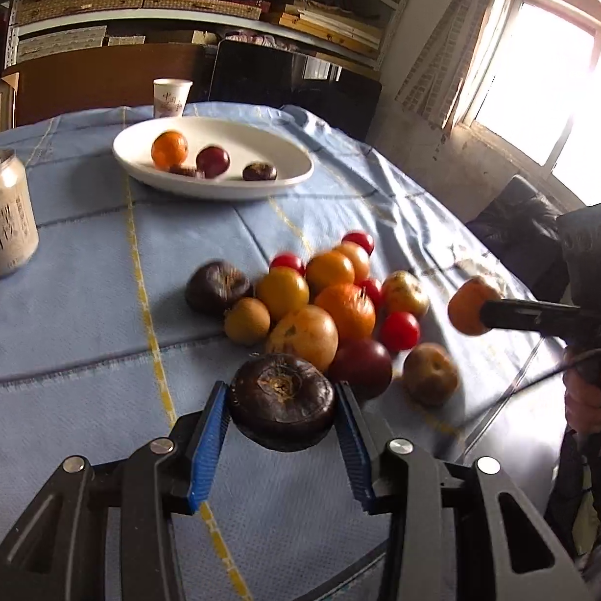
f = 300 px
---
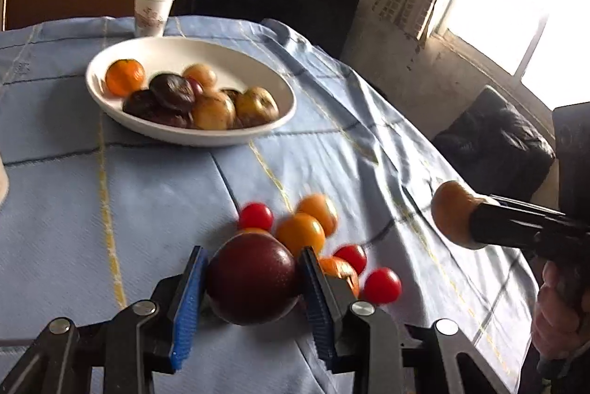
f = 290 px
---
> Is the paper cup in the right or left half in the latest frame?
Left.
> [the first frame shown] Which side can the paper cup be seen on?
Left.
